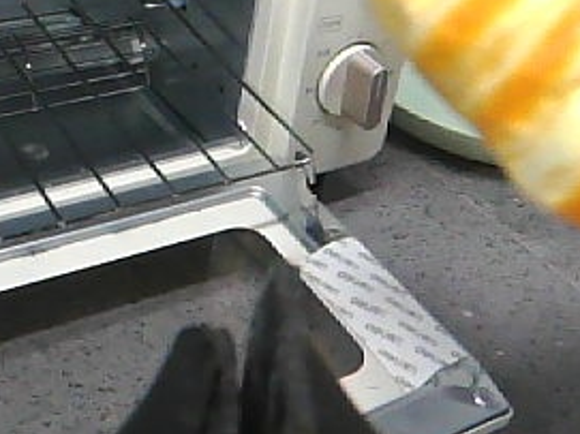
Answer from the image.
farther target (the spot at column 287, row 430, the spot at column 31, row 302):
spot at column 31, row 302
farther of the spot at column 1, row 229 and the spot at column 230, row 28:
spot at column 230, row 28
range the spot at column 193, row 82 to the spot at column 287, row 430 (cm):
42
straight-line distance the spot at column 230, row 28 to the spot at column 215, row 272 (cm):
11
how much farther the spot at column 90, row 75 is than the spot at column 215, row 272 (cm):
8
